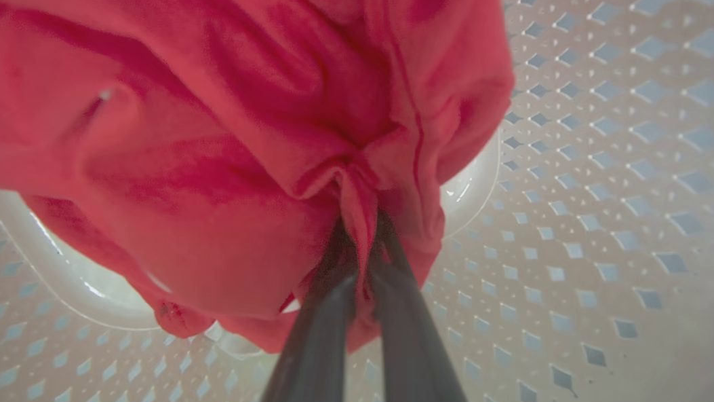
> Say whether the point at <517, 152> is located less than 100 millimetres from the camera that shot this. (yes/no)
no
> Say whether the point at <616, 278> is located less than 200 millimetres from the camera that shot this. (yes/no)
yes
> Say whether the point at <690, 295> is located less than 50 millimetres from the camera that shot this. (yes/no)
no
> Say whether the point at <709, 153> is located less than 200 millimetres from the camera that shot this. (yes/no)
yes
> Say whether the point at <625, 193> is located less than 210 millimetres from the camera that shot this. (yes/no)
yes
